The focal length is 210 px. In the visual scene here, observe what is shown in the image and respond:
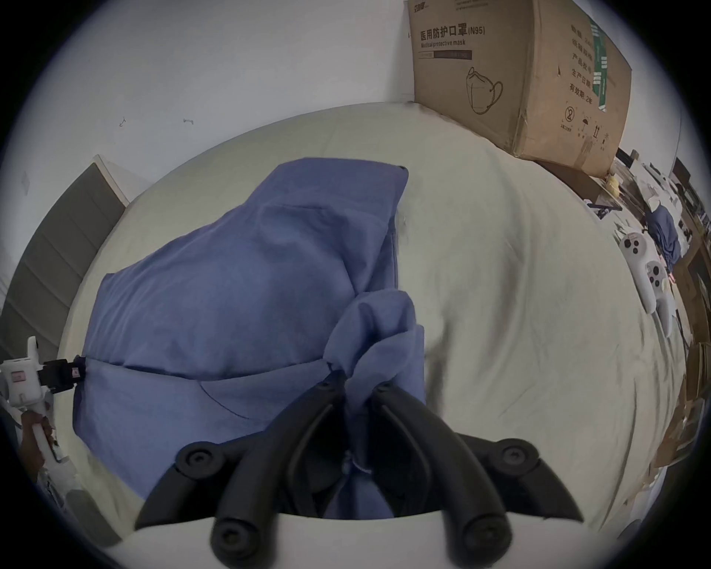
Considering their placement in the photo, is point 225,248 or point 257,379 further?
point 225,248

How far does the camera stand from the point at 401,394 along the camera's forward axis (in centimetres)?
7.9

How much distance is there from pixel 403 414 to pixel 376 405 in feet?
0.04

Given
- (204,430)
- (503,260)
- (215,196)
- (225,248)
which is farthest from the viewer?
(215,196)

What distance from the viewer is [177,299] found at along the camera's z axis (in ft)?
0.57

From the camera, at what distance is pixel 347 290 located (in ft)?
0.49

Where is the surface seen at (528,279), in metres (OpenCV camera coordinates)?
(0.154, -0.005, 0.146)

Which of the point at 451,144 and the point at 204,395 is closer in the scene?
the point at 204,395

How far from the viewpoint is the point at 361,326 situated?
0.12 metres

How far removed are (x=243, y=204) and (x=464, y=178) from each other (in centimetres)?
27.5

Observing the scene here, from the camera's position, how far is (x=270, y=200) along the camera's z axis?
0.576 feet

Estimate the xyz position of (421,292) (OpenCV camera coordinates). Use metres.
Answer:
(0.050, 0.005, 0.154)

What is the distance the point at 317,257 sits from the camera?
0.529ft

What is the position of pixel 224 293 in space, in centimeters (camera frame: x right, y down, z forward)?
(-11.9, 0.8, 16.7)

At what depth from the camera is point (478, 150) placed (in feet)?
0.98

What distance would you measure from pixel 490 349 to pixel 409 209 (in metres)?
0.15

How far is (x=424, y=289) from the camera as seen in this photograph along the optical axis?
0.15m

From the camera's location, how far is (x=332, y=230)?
0.530ft

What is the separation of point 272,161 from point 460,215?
0.34 m

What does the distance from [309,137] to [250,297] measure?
41.3 cm

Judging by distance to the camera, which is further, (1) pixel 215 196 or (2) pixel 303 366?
(1) pixel 215 196

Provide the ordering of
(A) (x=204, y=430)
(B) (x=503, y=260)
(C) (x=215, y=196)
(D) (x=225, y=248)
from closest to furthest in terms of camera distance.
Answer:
(A) (x=204, y=430), (B) (x=503, y=260), (D) (x=225, y=248), (C) (x=215, y=196)

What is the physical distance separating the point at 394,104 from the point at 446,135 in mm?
422
